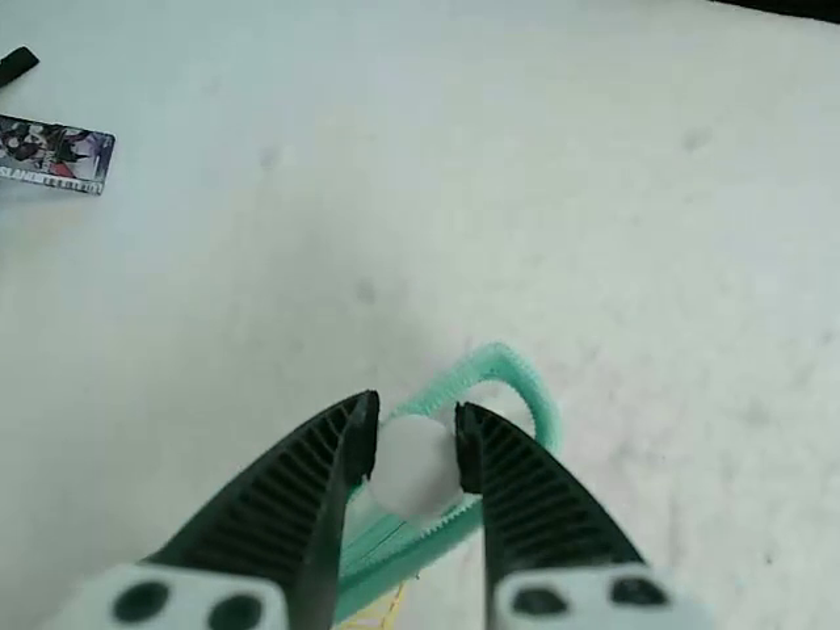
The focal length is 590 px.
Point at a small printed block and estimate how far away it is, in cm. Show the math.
Pixel: (53, 156)
Endpoints: (47, 185), (58, 123)
Apparent size = √((58 − 47)² + (185 − 123)²) = 63 px
Real size ≈ 4.6 cm
Depth = focal length × real size / apparent size = 590 × 4.6 / 63 = 43.1 cm
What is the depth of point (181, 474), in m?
0.351
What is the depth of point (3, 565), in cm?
35.0
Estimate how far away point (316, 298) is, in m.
0.369
